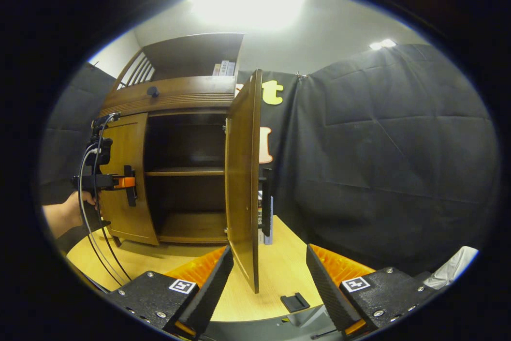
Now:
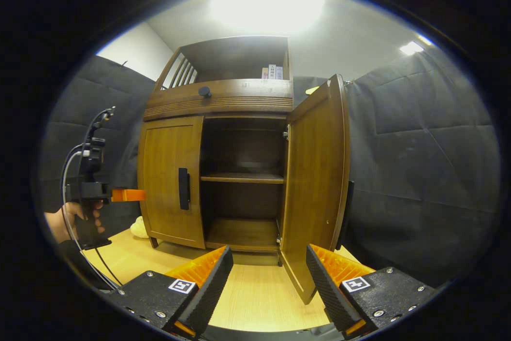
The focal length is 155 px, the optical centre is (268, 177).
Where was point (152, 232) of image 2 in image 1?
[112, 231]
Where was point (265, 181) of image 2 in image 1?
[205, 173]
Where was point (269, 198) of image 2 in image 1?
[218, 190]
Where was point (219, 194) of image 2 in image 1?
[171, 190]
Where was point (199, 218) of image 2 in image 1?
[150, 213]
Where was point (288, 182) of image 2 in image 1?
[226, 173]
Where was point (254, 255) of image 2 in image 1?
[206, 247]
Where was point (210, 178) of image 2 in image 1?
[155, 173]
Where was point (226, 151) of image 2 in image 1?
[175, 146]
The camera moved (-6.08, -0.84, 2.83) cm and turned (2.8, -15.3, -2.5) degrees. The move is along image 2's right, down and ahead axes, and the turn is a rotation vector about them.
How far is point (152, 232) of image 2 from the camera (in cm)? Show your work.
Same point in image 1: (112, 231)
Lens distortion: too large to triangulate
Depth by eye ≈ 44.7 cm
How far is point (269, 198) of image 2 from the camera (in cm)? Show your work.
Same point in image 1: (218, 190)
Lens distortion: small
Without the rotation = (218, 190) rotated by (-2.8, 15.3, 2.5) degrees = (260, 196)
Shift in x = 260 - 269 = -9 px, too small to triangulate
Depth by eye ≈ 81.6 cm
